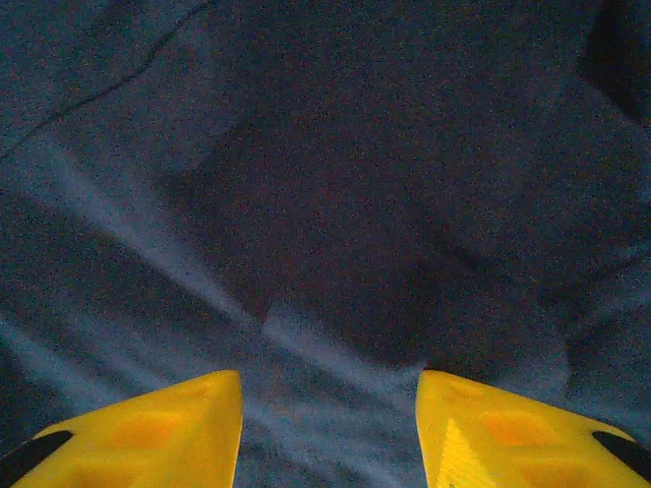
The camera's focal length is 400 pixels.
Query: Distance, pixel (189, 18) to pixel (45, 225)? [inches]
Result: About 2.7 in apart.
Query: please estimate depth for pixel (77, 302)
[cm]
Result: Close to 11.5 cm.
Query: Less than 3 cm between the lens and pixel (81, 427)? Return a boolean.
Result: False
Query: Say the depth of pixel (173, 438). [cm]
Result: 6.3 cm.
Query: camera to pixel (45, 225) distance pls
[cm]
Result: Roughly 10.7 cm from the viewpoint.
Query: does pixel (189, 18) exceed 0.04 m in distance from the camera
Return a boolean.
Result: True
